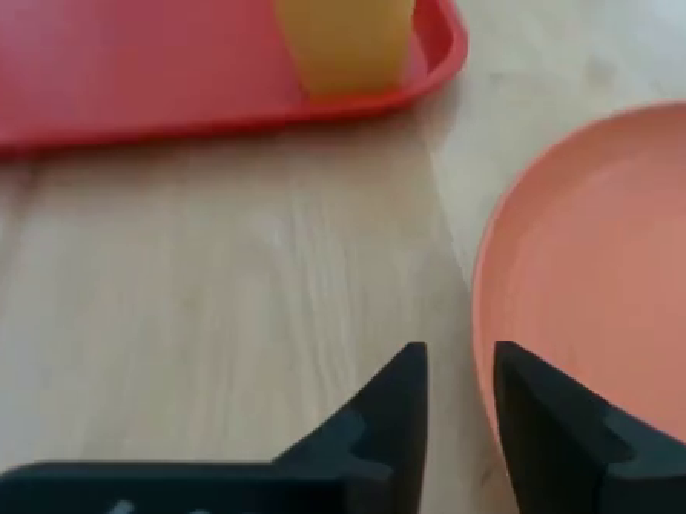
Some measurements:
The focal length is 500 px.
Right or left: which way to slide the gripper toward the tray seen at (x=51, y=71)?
Left
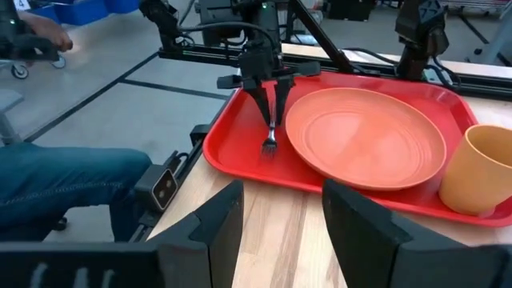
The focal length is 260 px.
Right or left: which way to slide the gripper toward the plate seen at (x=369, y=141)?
Right
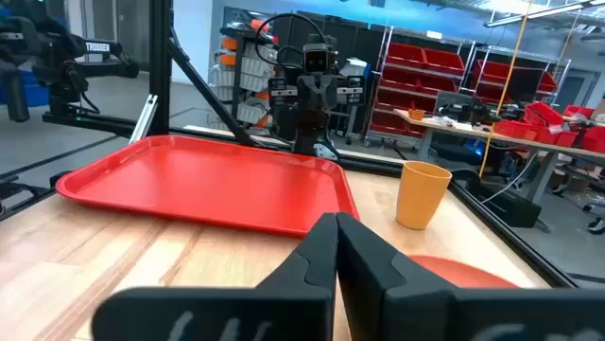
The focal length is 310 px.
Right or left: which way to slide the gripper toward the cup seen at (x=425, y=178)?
Right
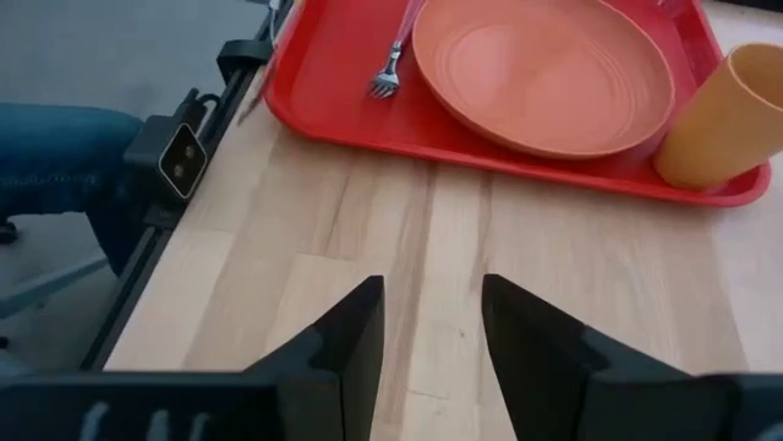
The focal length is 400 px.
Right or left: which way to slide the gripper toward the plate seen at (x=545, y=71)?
Right
